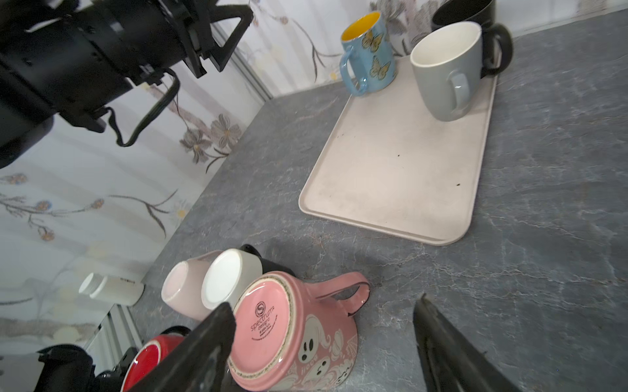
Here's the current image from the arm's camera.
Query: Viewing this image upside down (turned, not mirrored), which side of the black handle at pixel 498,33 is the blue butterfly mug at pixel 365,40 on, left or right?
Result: right
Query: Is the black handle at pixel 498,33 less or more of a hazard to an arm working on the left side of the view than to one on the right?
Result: less
